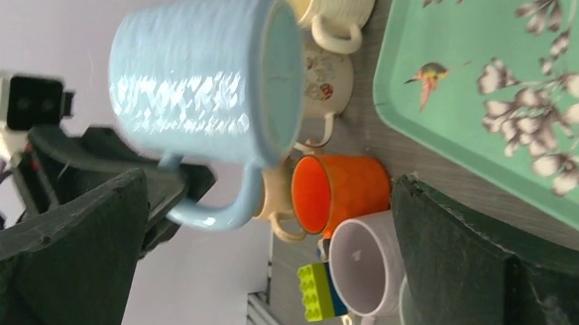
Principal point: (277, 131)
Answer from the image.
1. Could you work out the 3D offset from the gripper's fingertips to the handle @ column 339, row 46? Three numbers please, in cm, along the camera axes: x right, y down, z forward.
(7.5, -11.6, 34.8)
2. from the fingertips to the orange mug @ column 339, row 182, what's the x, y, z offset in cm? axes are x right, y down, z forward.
(6.9, 3.6, 30.2)
